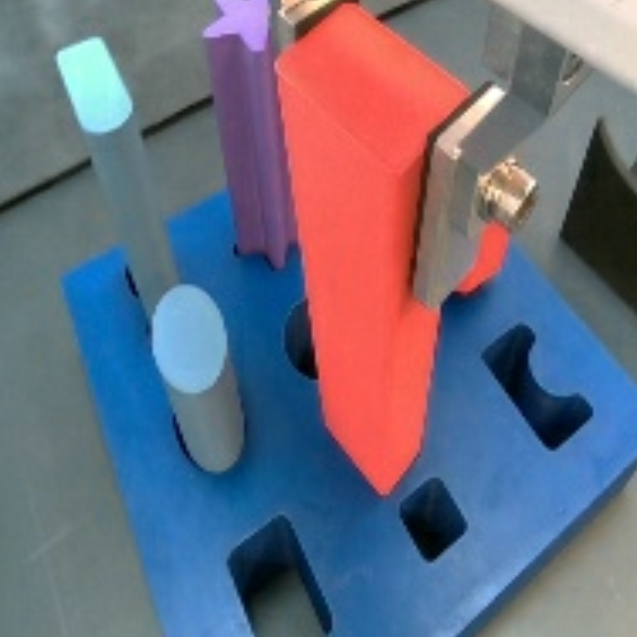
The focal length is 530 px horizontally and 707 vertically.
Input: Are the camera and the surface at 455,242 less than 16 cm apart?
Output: Yes
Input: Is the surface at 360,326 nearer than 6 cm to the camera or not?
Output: No
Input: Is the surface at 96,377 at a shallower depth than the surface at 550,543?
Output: No
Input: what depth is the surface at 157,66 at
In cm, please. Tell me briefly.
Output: Roughly 43.6 cm from the viewpoint.
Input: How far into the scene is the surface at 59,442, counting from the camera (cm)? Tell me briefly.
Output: About 31.0 cm.
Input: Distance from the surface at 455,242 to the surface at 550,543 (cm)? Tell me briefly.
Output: It comes to 14.9 cm.
